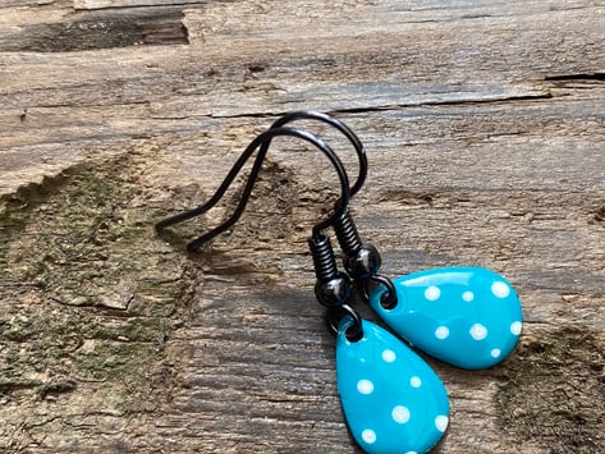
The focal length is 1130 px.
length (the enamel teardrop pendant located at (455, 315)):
16 mm
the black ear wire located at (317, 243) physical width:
20 mm
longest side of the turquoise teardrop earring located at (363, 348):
36 mm
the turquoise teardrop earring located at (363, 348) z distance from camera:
118 mm
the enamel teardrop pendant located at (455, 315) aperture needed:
10 mm
